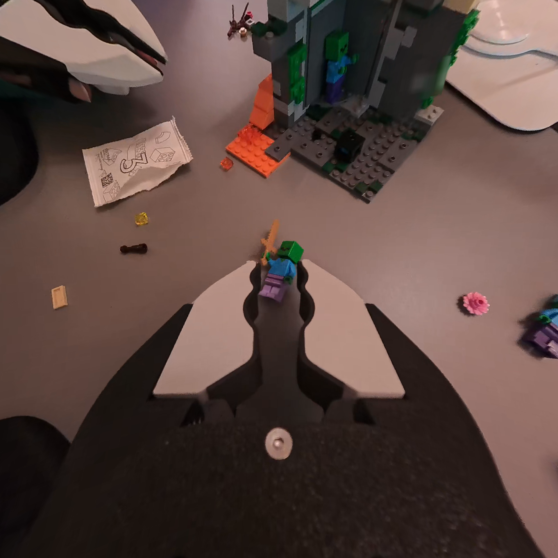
From the viewpoint of this photo, the grey table at (423,256) is 17 cm away.
In the real scene, the green-headed minifigure at (279,271) and the grey table at (423,256) are separated by 11 cm, point to point.
The distance from the camera to point (553,322) is 14 cm.
In terms of distance to the camera, between point (75,327) and point (159,409) the larger belongs to point (75,327).
From the lens, the green-headed minifigure at (279,271) is about 16 cm away.
Between point (246,47) and point (278,69), the one that comes first in depth is point (278,69).
Along the camera's viewing axis, point (332,293) is 10 cm out.
From where the picture was taken, point (358,112) is about 21 cm away.
